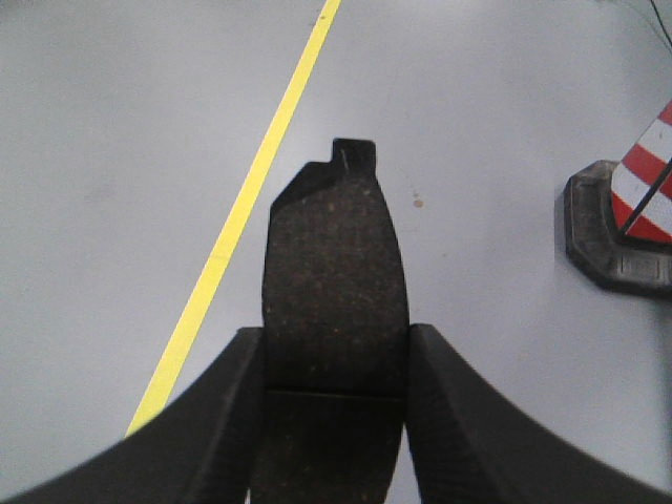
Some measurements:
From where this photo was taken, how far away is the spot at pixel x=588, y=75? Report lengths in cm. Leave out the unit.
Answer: 162.7
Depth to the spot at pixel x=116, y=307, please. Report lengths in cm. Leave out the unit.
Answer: 122.4
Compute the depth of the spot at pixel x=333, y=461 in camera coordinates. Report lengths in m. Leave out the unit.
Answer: 0.136
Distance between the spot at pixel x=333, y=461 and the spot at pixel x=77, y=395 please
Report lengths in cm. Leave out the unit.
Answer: 114.5
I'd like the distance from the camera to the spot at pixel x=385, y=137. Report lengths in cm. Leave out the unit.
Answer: 151.2
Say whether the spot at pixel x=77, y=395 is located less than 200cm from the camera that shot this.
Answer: yes
